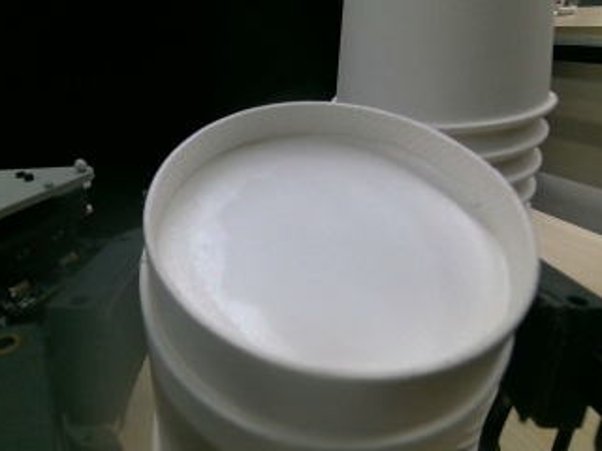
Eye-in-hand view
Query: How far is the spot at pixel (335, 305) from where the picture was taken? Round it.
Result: 7 cm
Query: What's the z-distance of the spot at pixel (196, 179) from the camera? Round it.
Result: 8 cm
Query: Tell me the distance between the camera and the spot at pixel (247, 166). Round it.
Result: 9 cm
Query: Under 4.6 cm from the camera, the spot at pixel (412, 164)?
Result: no
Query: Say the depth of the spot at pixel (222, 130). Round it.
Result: 9 cm
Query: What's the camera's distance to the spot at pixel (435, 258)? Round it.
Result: 8 cm
